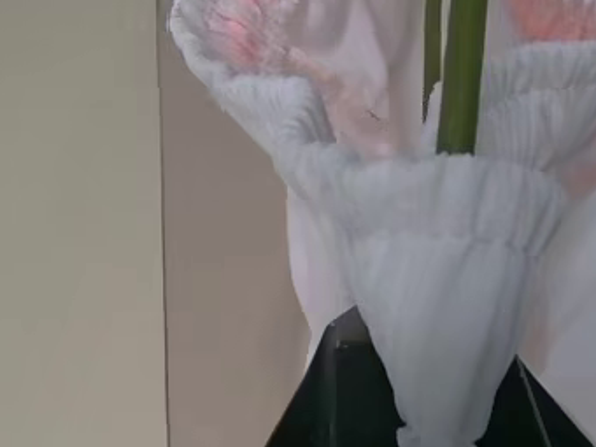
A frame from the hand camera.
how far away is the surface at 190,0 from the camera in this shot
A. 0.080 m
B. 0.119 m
B

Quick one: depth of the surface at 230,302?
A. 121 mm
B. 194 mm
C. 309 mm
C

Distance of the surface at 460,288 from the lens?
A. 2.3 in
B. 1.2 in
A

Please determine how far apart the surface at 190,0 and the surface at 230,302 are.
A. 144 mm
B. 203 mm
B

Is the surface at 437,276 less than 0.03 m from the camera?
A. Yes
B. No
B

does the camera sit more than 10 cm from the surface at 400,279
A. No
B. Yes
A

